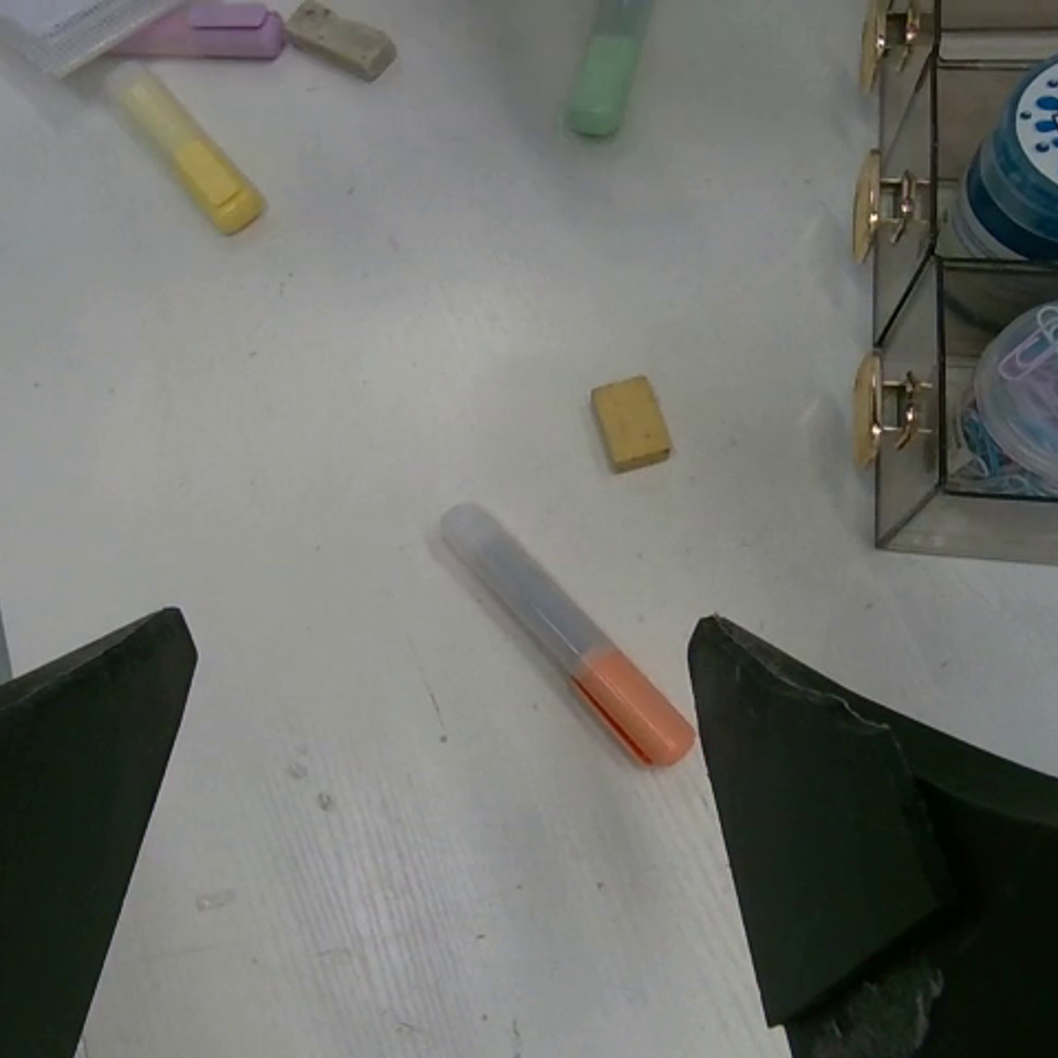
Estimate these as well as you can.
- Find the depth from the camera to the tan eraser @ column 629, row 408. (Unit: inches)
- Approx. 12.9 inches.
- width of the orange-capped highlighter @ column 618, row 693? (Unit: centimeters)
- Approx. 2.0 centimeters.
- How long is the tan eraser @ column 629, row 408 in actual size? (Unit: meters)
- Approx. 0.034 meters.
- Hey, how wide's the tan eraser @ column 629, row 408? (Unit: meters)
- Approx. 0.022 meters.
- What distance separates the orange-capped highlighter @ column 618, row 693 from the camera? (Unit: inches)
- Approx. 11.4 inches.
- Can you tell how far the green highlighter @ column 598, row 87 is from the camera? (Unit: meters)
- Approx. 0.371 meters.
